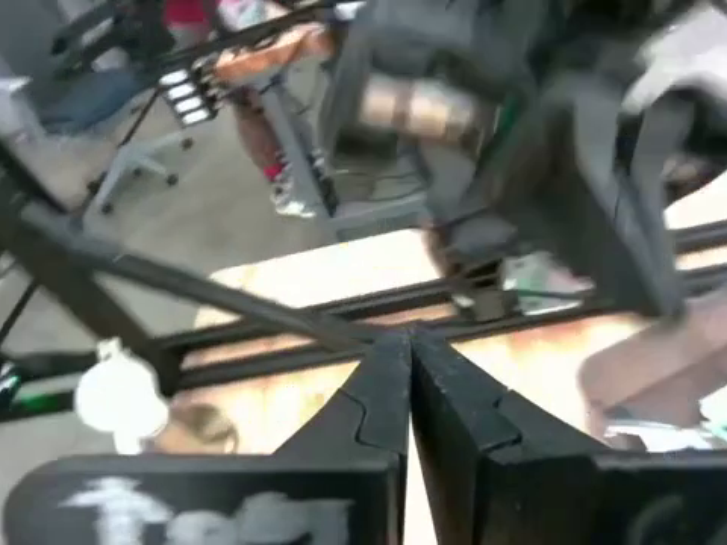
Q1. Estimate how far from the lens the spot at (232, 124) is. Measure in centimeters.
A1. About 297.5 centimeters

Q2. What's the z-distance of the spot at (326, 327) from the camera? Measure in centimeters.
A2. About 48.5 centimeters

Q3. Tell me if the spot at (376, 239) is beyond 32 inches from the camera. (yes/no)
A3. No

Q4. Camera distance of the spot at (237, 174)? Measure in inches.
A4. About 100.0 inches

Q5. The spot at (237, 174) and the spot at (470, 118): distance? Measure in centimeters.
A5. About 249.4 centimeters

